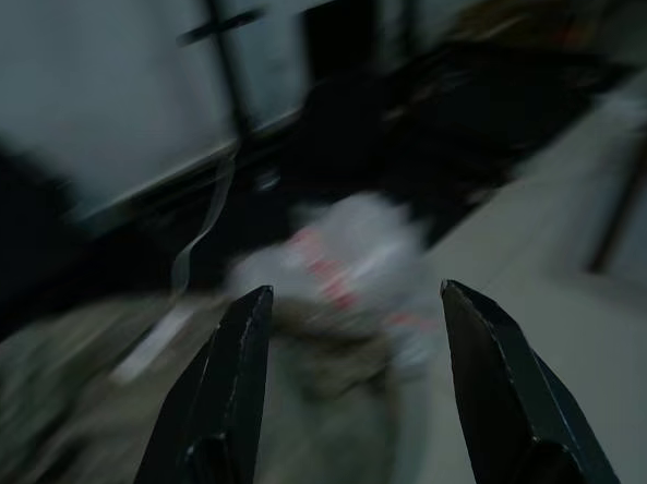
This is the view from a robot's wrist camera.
1. From the camera, how far is point <573, 448>?
Approx. 2.6 inches.
2. From the camera, how far is point <535, 367>?
Approx. 3.0 inches.
3. From the camera, how far is point <588, 463>?
Approx. 2.5 inches.
4. From the camera, how far is point <326, 267>?
Approx. 35.9 inches.
5. From the camera, how far is point <558, 481>?
Approx. 2.6 inches.
6. From the camera, how far is point <380, 268>?
Approx. 34.4 inches.
7. Give me the range from the camera to point <351, 309>.
Approx. 33.7 inches.
